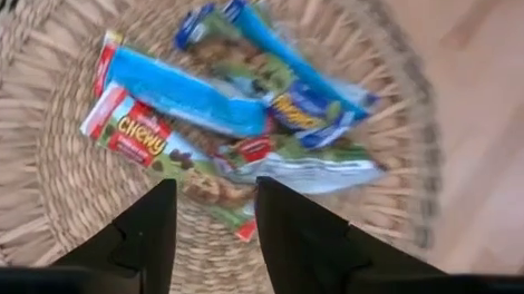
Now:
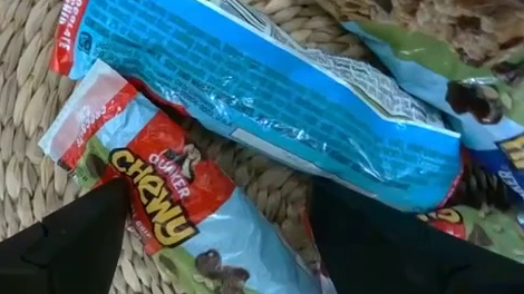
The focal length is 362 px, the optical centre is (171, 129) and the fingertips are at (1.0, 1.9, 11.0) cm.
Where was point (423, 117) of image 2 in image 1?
[244, 97]
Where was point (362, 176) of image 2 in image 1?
[225, 122]
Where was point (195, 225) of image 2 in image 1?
[165, 141]
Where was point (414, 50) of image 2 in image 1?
[236, 72]
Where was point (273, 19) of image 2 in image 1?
[183, 66]
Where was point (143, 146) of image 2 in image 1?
[134, 114]
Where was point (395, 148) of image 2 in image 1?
[236, 110]
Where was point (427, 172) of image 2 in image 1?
[250, 118]
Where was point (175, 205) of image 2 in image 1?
[155, 135]
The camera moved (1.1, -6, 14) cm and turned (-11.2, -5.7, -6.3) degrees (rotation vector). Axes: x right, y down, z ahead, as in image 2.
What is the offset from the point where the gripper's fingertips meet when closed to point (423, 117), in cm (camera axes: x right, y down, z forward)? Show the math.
Match in image 1: (244, 97)
Lens distortion: small
With the camera's turn undone = (244, 97) rotated by (11.2, 5.7, 6.3) degrees = (293, 33)
Parallax in x = 293 − 423 = -130 px
Pixels from centre = 293 − 171 = 122 px
Depth = (focal length × move right − pixels from centre × move ahead) / parallax = (362 × 1.1 − 122 × 14) / (-130) = (398.2 − 1708) / (-130) = -1309.8 / (-130) = 10.1 cm
Right of the camera = (x − centre x) × depth / focal length = (423 − 171) × 10.1 / 362 = 7.0 cm
Down from the camera = (y − centre y) × depth / focal length = (117 − 129) × 10.1 / 362 = -0.3 cm
Offset = (right, down, depth) − fingertips = (7.0, -0.3, 10.1) − (1.0, 1.9, 11.0) = (6.0, -2.2, -0.9) cm
Between the fingers? no
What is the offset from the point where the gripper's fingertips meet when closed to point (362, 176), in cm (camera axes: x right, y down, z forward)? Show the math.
Match in image 1: (225, 122)
Lens distortion: small
With the camera's turn undone = (225, 122) rotated by (11.2, 5.7, 6.3) degrees = (269, 58)
Parallax in y = 58 − 176 = -118 px
Pixels from centre = 58 − 129 = -71 px
Depth = (focal length × move down − pixels from centre × move ahead) / parallax = (362 × (-6) − (-71) × 14) / (-118) = (-2172 − (-994)) / (-118) = -1178 / (-118) = 10.0 cm
Right of the camera = (x − centre x) × depth / focal length = (362 − 171) × 10.0 / 362 = 5.3 cm
Down from the camera = (y − centre y) × depth / focal length = (176 − 129) × 10.0 / 362 = 1.3 cm
Offset = (right, down, depth) − fingertips = (5.3, 1.3, 10.0) − (1.0, 1.9, 11.0) = (4.3, -0.6, -1.0) cm
Between the fingers? maybe
